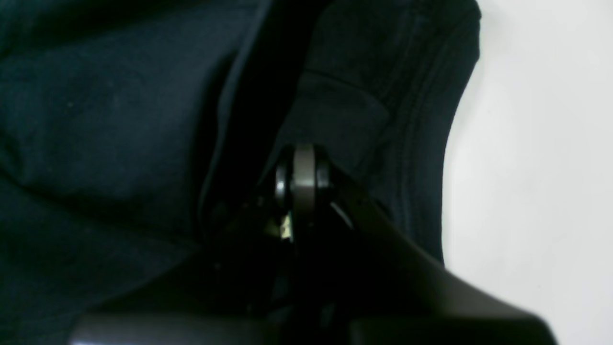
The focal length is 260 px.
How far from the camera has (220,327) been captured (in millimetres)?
37

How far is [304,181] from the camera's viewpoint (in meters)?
0.091

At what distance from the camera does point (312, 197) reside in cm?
9.2

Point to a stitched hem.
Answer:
(421, 144)

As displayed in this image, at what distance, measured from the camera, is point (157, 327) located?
36 mm
